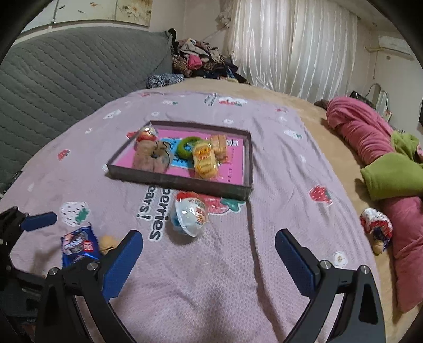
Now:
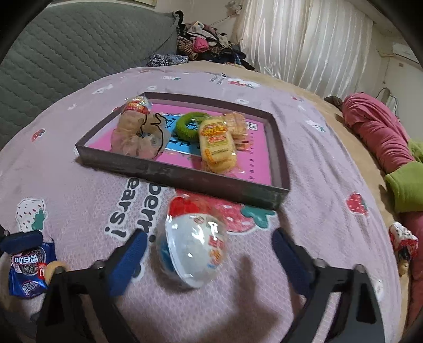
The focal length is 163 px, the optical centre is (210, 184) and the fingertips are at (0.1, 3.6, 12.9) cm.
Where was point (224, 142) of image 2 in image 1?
[209, 159]
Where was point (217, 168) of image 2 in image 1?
[205, 176]
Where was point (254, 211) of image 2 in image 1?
[229, 201]
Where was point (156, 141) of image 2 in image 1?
[164, 160]
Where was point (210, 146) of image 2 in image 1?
[200, 162]
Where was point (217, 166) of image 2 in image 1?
[204, 175]
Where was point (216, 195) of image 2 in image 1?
[205, 193]
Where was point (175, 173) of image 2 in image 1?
[179, 180]
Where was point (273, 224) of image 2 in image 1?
[242, 209]
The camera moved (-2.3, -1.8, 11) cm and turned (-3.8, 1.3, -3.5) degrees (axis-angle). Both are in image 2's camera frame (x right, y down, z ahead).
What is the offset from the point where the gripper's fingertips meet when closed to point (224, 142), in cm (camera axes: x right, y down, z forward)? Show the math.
Same point in image 1: (209, 159)
Lens distortion: small
Without the rotation = (209, 159) rotated by (3.8, -1.3, 3.5) degrees = (207, 148)
Parallax in x = 207 - 224 = -17 px
Pixels from centre = 207 - 210 = -3 px
Depth = (focal length · move right - pixels from centre · move ahead) / parallax = (163 · (-2.3) - (-3) · 11) / (-17) = (-374.9 - (-33)) / (-17) = -341.9 / (-17) = 20.1 cm
Right of the camera ≈ 1.8 cm
Down from the camera ≈ -5.4 cm
From the fingertips = (right, down, depth) - fingertips = (1.8, -5.4, 20.1) - (0.1, 3.6, 12.9) = (1.7, -9.0, 7.2) cm
Between the fingers? no
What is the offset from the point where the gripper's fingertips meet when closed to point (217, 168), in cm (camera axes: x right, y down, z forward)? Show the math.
Same point in image 1: (205, 176)
Lens distortion: small
Without the rotation = (205, 176) rotated by (3.8, -1.3, 3.5) degrees = (202, 165)
Parallax in x = 202 - 217 = -15 px
Pixels from centre = 202 - 210 = -8 px
Depth = (focal length · move right - pixels from centre · move ahead) / parallax = (163 · (-2.3) - (-8) · 11) / (-15) = (-374.9 - (-88)) / (-15) = -286.9 / (-15) = 19.1 cm
Right of the camera = (x - centre x) · depth / focal length = (217 - 210) · 19.1 / 163 = 0.8 cm
Down from the camera = (y - centre y) · depth / focal length = (168 - 184) · 19.1 / 163 = -1.9 cm
From the fingertips = (right, down, depth) - fingertips = (0.8, -1.9, 19.1) - (0.1, 3.6, 12.9) = (0.7, -5.5, 6.2) cm
Between the fingers? no
